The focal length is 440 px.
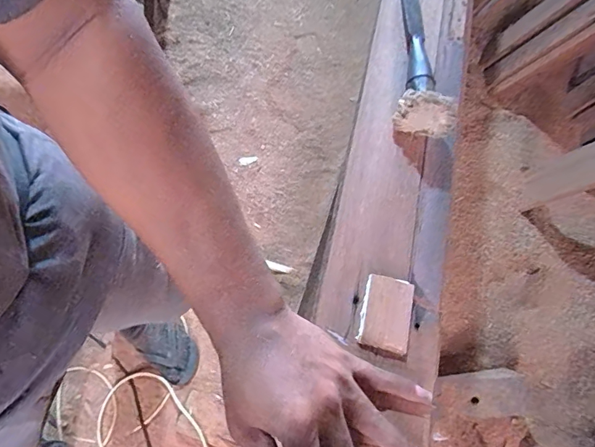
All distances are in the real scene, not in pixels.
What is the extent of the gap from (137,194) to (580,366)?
3.174 ft

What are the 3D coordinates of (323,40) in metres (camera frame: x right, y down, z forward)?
(0.087, -0.619, 1.501)

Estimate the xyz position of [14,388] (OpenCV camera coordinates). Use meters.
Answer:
(-0.241, 0.140, 0.377)

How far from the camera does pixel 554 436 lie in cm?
87.4

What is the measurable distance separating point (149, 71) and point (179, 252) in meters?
0.123

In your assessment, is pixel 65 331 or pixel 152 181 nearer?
pixel 152 181

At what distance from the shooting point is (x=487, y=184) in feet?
3.381

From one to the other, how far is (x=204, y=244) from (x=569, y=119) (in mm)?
1094

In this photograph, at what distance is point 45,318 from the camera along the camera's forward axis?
379 mm

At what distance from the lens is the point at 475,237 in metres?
0.987

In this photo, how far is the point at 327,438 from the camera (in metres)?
0.309

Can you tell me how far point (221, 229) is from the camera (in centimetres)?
31.8

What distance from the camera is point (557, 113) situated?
110.0cm

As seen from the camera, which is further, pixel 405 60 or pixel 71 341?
pixel 405 60

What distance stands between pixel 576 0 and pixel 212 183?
3.287 feet

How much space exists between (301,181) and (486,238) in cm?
54.0

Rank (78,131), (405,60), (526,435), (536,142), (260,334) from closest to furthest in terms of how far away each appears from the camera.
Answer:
(78,131) → (260,334) → (405,60) → (526,435) → (536,142)

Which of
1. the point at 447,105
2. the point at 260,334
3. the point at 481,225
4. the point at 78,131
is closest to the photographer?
the point at 78,131

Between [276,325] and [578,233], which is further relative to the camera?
[578,233]

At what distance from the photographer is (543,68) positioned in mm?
1080

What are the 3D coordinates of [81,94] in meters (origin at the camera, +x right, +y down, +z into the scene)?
(-0.132, -0.079, 0.270)

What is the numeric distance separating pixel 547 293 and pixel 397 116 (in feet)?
2.419

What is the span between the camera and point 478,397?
2.831 feet
